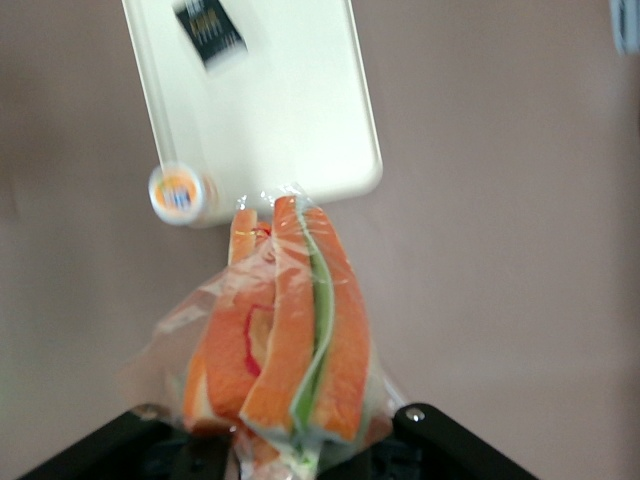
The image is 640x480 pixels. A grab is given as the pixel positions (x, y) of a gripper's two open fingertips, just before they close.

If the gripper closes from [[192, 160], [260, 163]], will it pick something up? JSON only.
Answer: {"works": false, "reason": "finger_hits_object"}

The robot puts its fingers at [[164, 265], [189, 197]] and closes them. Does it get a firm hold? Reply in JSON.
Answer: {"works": false, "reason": "finger_hits_object"}

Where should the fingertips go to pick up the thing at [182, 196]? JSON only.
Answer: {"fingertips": [[182, 231], [188, 157]]}

